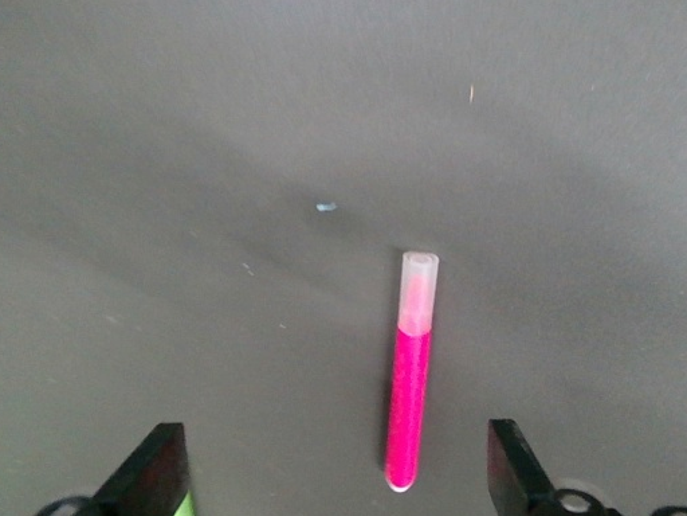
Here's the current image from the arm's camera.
<question>Is the surface at <83, 386> more distant from the camera than 20 inches? (yes/no)</question>
<answer>No</answer>
<question>Can you measure the surface at <270, 257> to the surface at <456, 337>? (in inches)</question>
<answer>Approximately 3.7 inches</answer>
<question>In this image, is the surface at <270, 257> over 20 inches away from the camera? (yes/no)</question>
<answer>No</answer>
<question>At what distance from the camera does the surface at <384, 487> appear? (in inches)</question>
<answer>Approximately 11.2 inches</answer>
<question>depth from camera for the surface at <342, 401>
(in inches)</question>
<answer>Approximately 10.5 inches</answer>
<question>What is the distance between the camera and the surface at <427, 167>? (in inches)</question>
<answer>Approximately 8.4 inches</answer>
